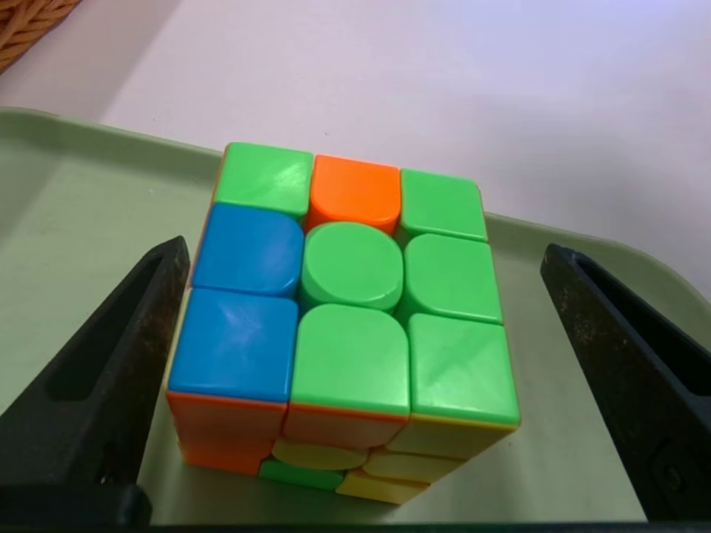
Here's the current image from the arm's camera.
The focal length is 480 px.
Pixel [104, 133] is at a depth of 0.154 metres.
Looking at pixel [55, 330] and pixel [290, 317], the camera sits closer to pixel [290, 317].
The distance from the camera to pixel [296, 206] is 0.093 metres.
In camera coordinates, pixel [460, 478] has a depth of 0.126 metres.
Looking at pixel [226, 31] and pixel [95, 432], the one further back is pixel [226, 31].
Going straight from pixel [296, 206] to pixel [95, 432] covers 0.052 metres.
